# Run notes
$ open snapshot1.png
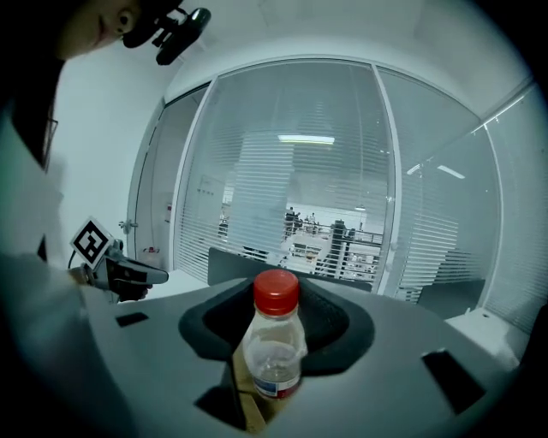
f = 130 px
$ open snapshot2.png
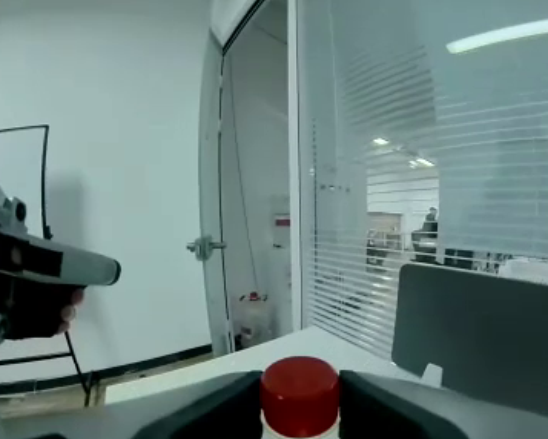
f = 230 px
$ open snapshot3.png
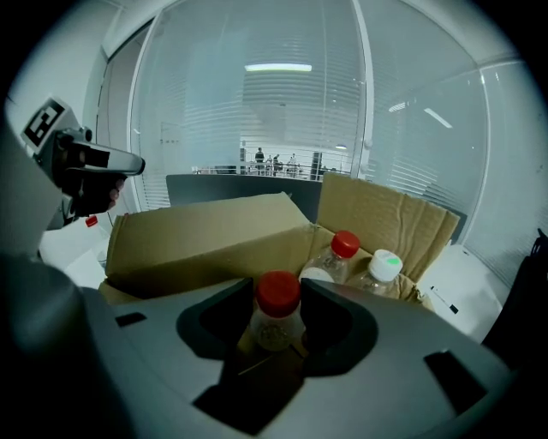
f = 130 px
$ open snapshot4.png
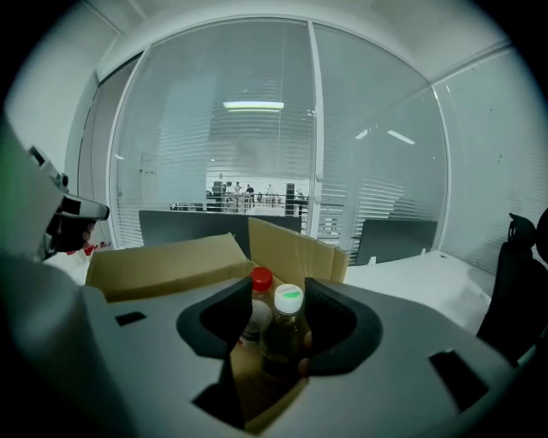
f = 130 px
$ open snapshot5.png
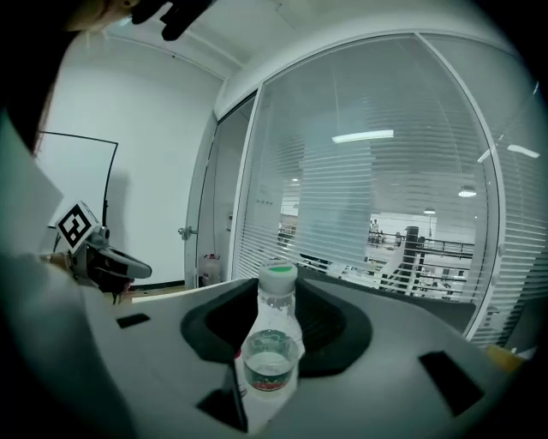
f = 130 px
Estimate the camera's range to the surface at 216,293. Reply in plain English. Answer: Estimated at 73 millimetres.
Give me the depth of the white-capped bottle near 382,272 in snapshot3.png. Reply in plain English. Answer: The depth is 102 millimetres.
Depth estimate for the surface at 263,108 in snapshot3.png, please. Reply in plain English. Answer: Maybe 432 millimetres.
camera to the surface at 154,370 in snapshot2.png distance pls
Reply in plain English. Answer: Looks like 1538 millimetres.
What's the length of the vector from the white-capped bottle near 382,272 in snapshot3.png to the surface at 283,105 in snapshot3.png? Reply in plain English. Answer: Best guess: 590 millimetres.
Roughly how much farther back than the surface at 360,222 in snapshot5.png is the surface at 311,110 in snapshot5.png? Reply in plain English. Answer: It's 137 millimetres deeper.
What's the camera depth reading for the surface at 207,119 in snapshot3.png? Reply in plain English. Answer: Somewhere near 467 millimetres.
